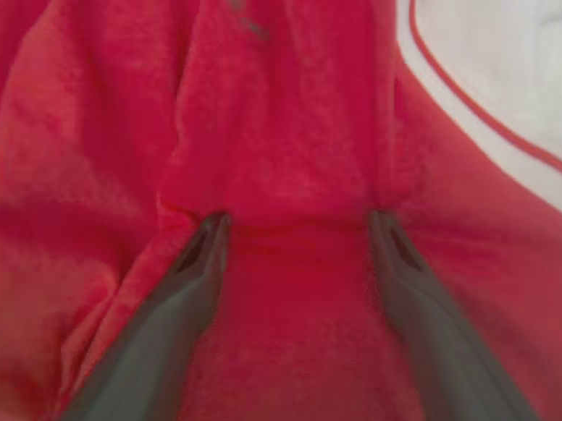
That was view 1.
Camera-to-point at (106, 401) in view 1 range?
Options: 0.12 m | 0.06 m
0.06 m
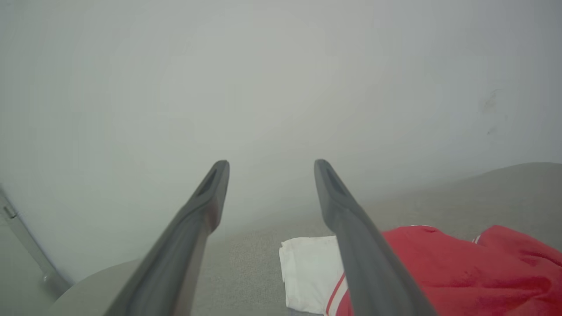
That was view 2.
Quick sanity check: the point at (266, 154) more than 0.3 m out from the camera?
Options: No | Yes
Yes
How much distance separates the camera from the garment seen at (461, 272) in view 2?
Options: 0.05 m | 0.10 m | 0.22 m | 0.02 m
0.22 m
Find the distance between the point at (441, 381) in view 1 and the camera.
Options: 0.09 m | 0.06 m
0.06 m
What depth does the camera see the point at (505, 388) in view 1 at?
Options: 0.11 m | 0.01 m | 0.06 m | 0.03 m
0.06 m
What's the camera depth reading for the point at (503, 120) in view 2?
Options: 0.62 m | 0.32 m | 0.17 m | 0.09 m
0.62 m
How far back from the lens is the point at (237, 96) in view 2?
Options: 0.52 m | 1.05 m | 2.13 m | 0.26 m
0.52 m
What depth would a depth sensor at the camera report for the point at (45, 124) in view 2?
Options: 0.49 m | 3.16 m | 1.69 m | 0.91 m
0.49 m
